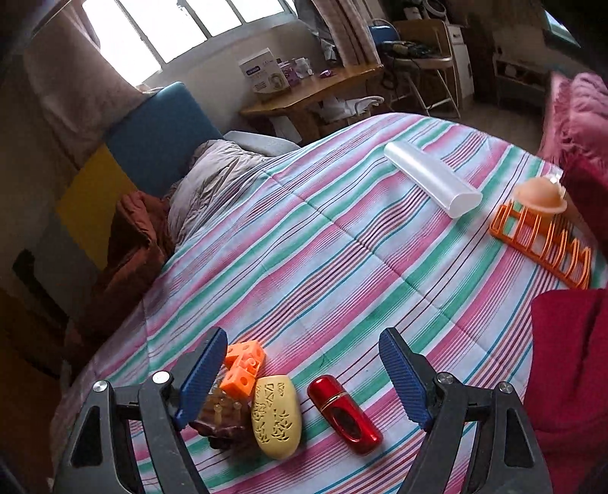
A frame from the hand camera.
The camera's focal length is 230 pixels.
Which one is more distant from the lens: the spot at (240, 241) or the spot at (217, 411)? spot at (240, 241)
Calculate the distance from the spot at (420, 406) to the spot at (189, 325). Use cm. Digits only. 29.8
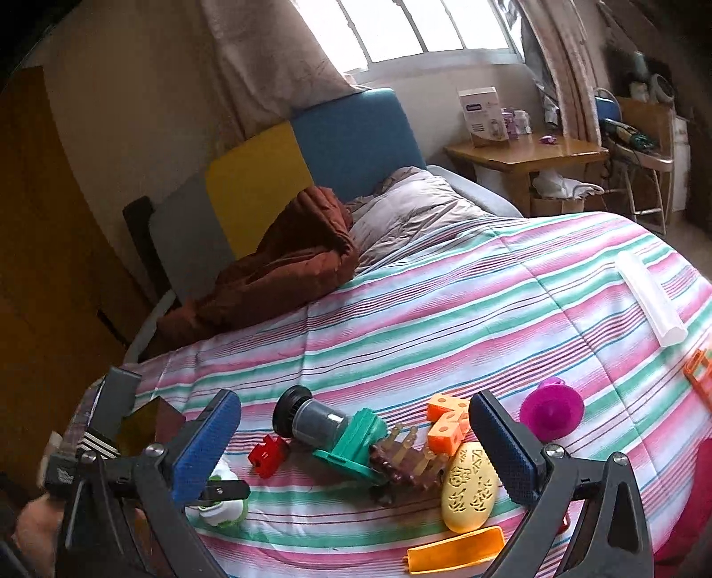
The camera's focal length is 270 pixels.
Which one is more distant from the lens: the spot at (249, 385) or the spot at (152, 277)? spot at (152, 277)
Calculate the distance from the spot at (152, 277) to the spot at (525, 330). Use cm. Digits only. 144.1
